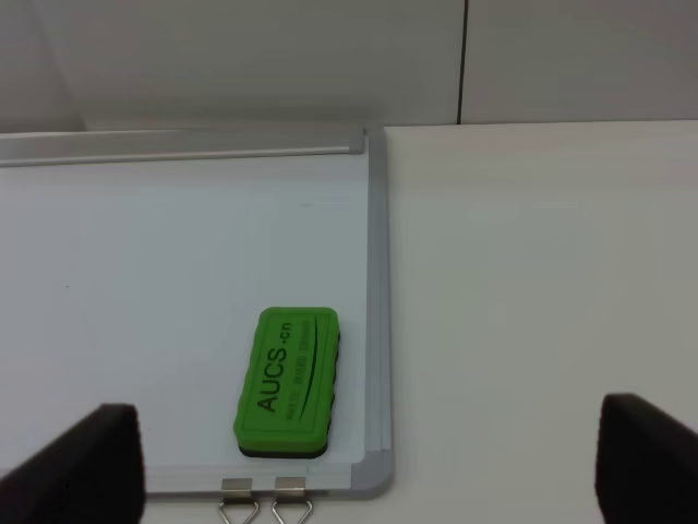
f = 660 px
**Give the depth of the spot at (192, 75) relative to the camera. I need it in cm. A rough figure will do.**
around 64 cm

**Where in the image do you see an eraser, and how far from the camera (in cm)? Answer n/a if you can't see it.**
(289, 378), 42 cm

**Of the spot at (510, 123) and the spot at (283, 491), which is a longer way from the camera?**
the spot at (510, 123)

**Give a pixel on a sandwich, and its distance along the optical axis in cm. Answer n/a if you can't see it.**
n/a

